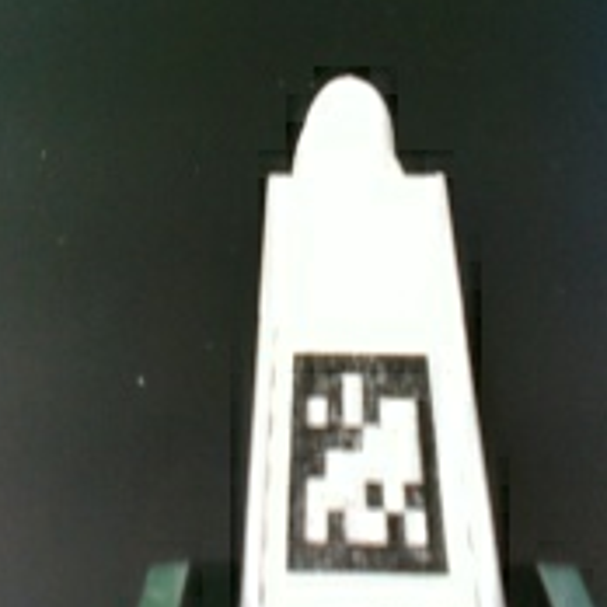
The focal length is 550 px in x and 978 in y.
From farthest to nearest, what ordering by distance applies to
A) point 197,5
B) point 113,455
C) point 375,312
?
point 197,5
point 113,455
point 375,312

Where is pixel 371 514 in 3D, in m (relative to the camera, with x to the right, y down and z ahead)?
(0.008, 0.014, 0.065)

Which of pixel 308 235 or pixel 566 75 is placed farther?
pixel 566 75

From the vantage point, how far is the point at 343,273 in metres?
0.082

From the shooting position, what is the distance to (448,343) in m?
0.075

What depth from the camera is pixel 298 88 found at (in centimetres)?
16.0

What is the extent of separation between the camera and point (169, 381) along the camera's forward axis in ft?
0.382

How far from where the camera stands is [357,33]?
173 millimetres

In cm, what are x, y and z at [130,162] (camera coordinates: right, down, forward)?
(-4.5, -2.1, 14.6)

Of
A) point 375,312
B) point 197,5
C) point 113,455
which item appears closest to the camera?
point 375,312

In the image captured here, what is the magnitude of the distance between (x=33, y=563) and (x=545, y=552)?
93 millimetres

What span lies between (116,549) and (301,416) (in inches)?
1.89

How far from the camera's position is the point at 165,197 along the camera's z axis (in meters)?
0.140

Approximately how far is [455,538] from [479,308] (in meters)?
0.068

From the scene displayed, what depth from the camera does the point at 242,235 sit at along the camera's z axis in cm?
13.5

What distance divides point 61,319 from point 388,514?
0.287ft

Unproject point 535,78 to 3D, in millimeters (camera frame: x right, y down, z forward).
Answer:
(69, -38, 162)

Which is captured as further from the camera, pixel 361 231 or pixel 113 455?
pixel 113 455

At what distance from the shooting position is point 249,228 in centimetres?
13.6

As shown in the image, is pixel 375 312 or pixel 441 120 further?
pixel 441 120

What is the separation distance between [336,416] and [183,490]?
0.046 m

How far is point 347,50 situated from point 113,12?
0.244 feet

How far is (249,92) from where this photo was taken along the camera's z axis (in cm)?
15.9
